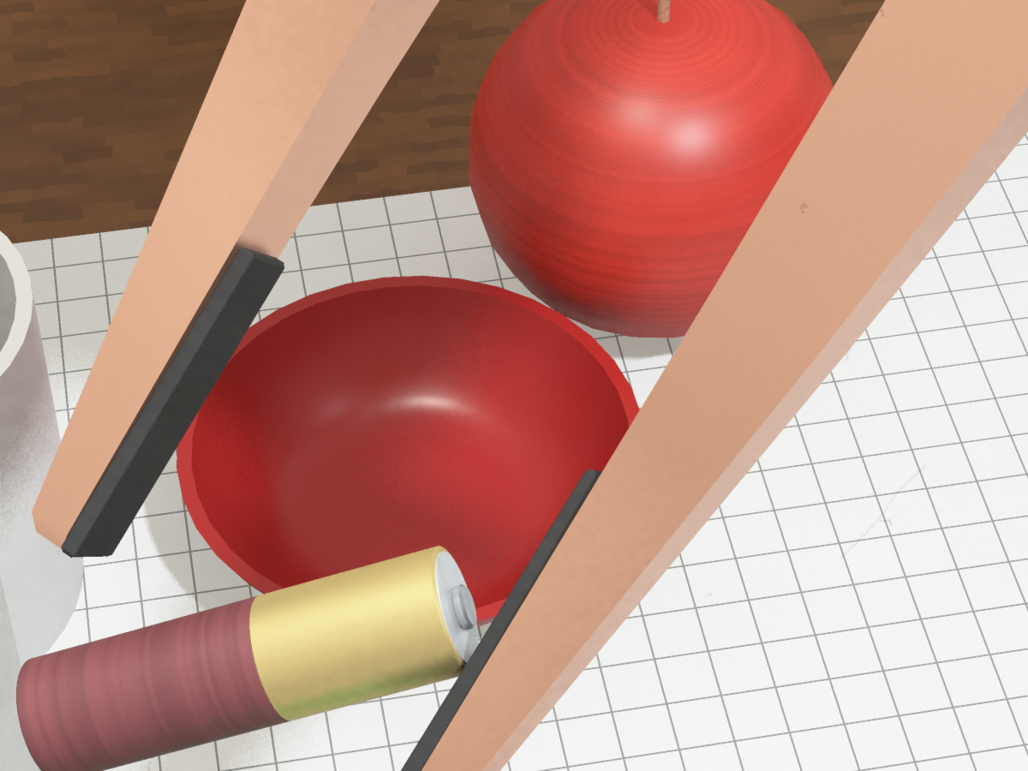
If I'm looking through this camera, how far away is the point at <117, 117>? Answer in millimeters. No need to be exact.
1858 mm.
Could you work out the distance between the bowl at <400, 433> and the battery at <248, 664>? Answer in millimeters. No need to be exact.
273 mm.
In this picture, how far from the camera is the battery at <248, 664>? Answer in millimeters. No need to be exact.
283 mm.
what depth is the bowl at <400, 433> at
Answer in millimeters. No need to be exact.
554 mm.
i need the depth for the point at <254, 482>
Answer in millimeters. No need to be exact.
538 mm.
